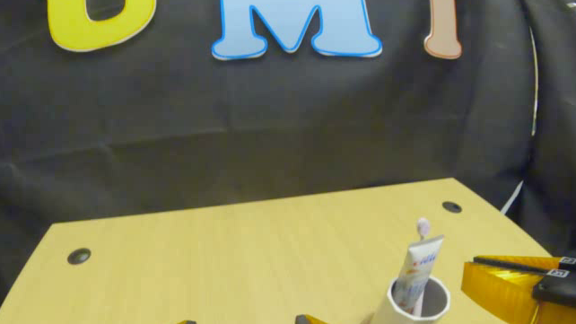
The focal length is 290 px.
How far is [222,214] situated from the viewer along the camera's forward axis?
25.75 inches

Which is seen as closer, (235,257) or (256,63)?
(235,257)

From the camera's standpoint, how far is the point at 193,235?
0.565 metres

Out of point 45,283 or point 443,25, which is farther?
point 443,25

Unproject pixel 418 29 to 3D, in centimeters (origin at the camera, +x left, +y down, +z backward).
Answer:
(-39.5, -45.1, -68.8)

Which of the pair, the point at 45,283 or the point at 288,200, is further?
the point at 288,200

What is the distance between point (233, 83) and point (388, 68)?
423mm

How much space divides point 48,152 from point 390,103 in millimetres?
979

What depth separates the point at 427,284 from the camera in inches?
11.69

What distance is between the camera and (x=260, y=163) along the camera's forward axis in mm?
752

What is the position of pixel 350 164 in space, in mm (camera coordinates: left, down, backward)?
(-181, 5, -813)

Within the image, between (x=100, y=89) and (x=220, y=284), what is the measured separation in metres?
0.596

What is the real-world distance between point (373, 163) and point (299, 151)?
239 millimetres

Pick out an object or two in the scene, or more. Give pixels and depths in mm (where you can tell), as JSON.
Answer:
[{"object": "coaster", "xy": [364, 322]}, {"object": "white cup", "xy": [409, 319], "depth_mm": 232}, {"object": "toothbrush", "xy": [423, 226]}, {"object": "counter", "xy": [205, 269], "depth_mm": 462}, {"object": "toothpaste", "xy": [419, 269], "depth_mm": 262}]

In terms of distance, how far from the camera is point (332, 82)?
712 mm

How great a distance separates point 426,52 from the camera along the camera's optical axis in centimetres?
72.2

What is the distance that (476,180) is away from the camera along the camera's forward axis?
95.4 cm

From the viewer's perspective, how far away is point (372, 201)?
73.0 centimetres
